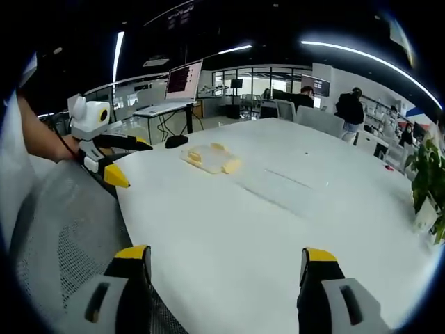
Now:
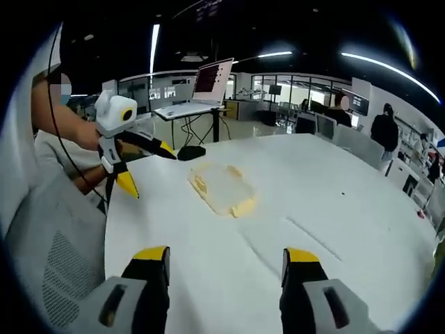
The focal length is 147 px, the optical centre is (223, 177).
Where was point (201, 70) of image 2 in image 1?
[172, 73]
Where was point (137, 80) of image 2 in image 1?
[101, 91]
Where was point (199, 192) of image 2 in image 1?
[194, 163]
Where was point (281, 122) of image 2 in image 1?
[245, 114]
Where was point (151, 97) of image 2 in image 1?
[115, 107]
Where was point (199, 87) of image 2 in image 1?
[172, 88]
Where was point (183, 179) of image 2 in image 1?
[177, 159]
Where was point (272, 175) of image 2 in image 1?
[247, 147]
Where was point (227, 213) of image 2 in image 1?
[220, 172]
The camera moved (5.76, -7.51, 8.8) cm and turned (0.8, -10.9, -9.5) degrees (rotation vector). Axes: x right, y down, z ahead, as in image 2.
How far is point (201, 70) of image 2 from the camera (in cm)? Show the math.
Same point in image 1: (172, 73)
Lens distortion: too large to triangulate
Depth: about 67.9 cm
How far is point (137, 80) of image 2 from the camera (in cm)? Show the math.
Same point in image 1: (101, 91)
Lens distortion: too large to triangulate
Depth: about 400.7 cm
